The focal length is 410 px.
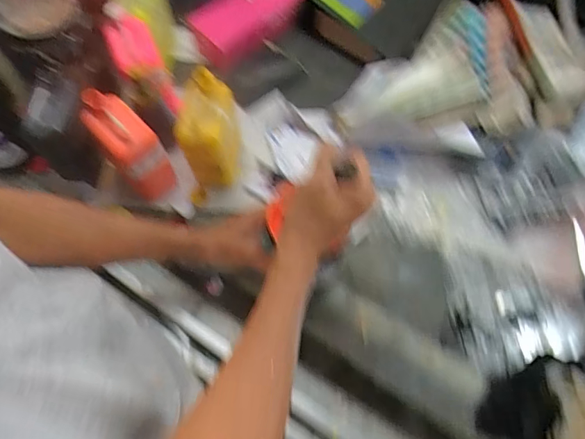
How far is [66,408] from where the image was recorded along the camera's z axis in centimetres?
25.4

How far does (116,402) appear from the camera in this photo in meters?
0.309

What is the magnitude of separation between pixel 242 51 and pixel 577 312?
2.270 ft

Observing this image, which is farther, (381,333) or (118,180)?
(118,180)

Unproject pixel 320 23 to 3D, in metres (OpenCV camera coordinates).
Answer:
(0.048, -0.335, 0.701)

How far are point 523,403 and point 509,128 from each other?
16.08 inches

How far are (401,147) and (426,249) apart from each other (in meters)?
0.158

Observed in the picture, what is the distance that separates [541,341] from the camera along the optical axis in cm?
55.4

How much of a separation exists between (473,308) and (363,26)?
1.652ft

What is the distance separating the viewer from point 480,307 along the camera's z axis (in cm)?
57.8

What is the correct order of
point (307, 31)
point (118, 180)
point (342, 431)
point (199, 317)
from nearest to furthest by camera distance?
point (342, 431) → point (199, 317) → point (118, 180) → point (307, 31)

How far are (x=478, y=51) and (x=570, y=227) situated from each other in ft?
0.978

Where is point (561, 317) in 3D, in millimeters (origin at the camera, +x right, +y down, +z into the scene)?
(370, 135, 563)

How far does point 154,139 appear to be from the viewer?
560 mm

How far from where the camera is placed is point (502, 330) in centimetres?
56.3

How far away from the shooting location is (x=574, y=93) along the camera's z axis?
640 millimetres

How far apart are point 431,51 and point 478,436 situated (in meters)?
0.548

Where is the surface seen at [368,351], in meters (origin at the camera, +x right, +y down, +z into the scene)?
(0.105, 0.183, 0.565)

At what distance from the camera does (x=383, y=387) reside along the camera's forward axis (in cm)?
55.0

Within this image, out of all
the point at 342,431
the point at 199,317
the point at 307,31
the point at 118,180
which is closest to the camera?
the point at 342,431

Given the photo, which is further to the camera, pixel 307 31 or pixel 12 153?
pixel 307 31

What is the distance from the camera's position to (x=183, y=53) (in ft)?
2.508
